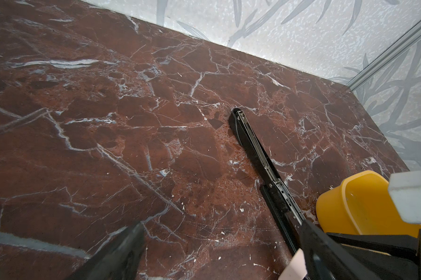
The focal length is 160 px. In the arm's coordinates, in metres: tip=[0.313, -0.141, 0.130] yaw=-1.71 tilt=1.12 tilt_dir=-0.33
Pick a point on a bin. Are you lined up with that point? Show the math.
Bin: pixel (362, 207)
Going straight down, the gripper lands at: (182, 245)
Offset right in the image ~ 0.356 m
Offset up in the image ~ 0.066 m
Image right, in the arm's axes = (cos(yaw), sin(yaw)) = (cos(-1.71), sin(-1.71)) = (-0.139, -0.990)
Image up, in the arm's axes = (-sin(yaw), cos(yaw)) = (0.990, -0.139)
Move = offset right * image right + offset up * image up = 0.356 * (-0.139, -0.990) + 0.066 * (0.990, -0.139) = (0.016, -0.362) m
New position = tip + move = (0.313, -0.141) + (0.016, -0.362) = (0.329, -0.503) m
Distance to move = sqrt(0.016**2 + (-0.362)**2) = 0.362 m
Lined up (within 0.02 m)? 0.362 >= 0.02, so no
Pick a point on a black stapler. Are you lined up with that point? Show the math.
Black stapler: pixel (254, 148)
Going straight down, the gripper lands at: (182, 245)
Offset right in the image ~ 0.101 m
Offset up in the image ~ 0.132 m
Image right, in the arm's axes = (cos(yaw), sin(yaw)) = (cos(-1.71), sin(-1.71)) = (-0.139, -0.990)
Image up, in the arm's axes = (-sin(yaw), cos(yaw)) = (0.990, -0.139)
Move = offset right * image right + offset up * image up = 0.101 * (-0.139, -0.990) + 0.132 * (0.990, -0.139) = (0.117, -0.118) m
New position = tip + move = (0.313, -0.141) + (0.117, -0.118) = (0.430, -0.259) m
Distance to move = sqrt(0.117**2 + (-0.118)**2) = 0.166 m
Lined up (within 0.02 m)? 0.166 >= 0.02, so no
